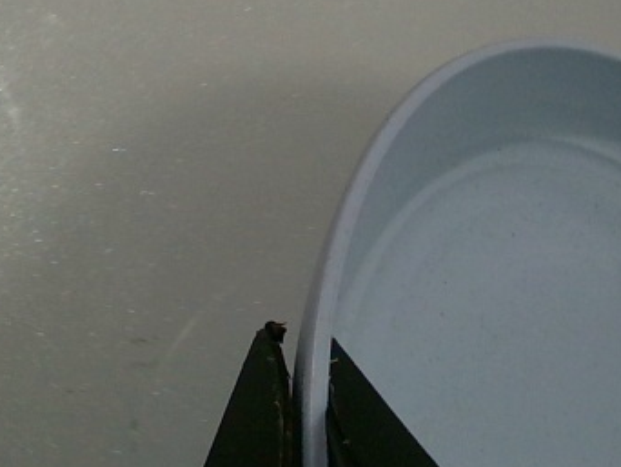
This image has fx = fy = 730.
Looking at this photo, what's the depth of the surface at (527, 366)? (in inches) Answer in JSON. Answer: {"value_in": 5.8}
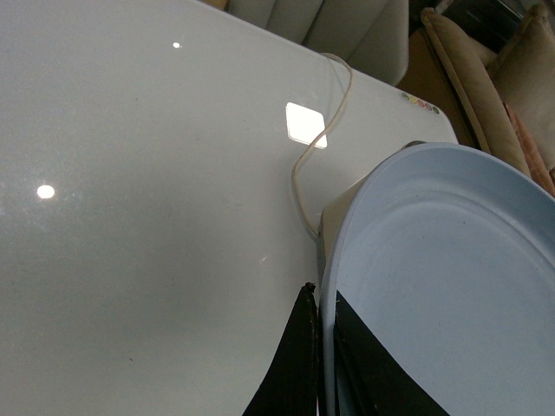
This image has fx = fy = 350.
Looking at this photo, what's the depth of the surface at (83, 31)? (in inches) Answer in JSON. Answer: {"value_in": 18.1}
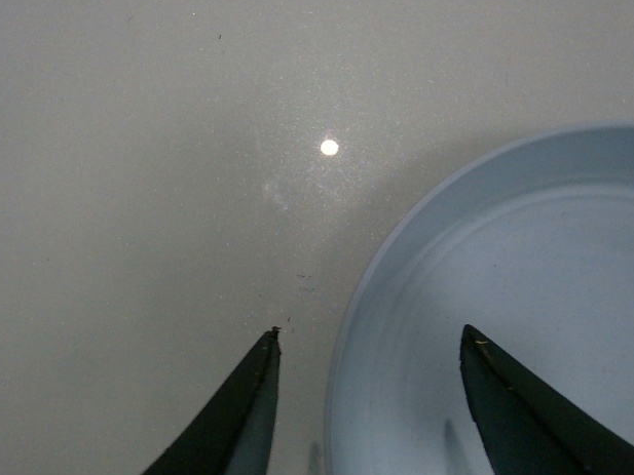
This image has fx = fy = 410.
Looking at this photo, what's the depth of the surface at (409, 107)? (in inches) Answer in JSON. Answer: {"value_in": 7.1}
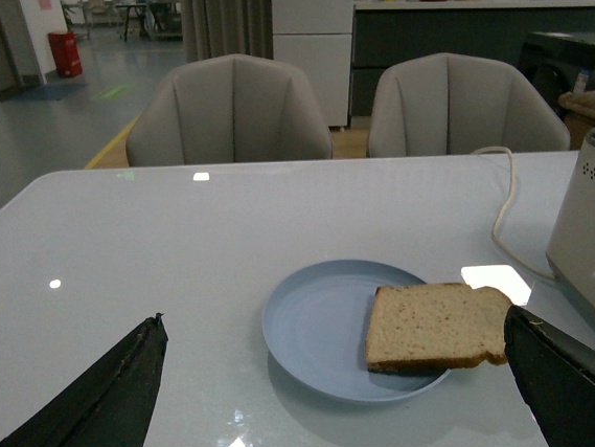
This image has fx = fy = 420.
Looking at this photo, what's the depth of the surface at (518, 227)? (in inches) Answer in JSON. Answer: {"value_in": 24.7}
